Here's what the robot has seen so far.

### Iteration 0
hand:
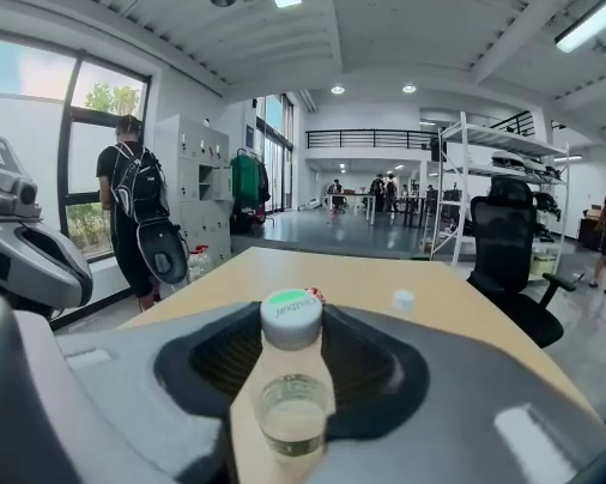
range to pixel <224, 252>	2.47 m.

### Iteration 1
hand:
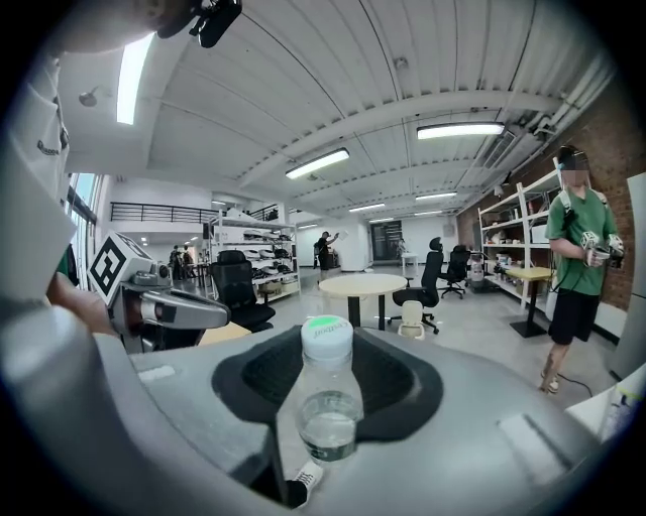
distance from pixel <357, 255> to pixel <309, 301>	2.64 m.
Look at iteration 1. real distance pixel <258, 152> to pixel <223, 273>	2.06 m.
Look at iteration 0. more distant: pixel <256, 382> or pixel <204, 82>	Pixel <204, 82>.
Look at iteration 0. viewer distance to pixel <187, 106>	1.74 m.
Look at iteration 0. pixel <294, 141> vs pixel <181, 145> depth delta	3.45 m.
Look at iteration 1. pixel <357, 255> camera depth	5.29 m.
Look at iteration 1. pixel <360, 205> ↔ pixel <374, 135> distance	3.41 m.
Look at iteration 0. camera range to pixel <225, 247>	2.50 m.
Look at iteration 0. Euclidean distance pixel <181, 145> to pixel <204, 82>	1.33 m.
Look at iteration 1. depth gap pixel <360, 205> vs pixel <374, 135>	3.38 m.
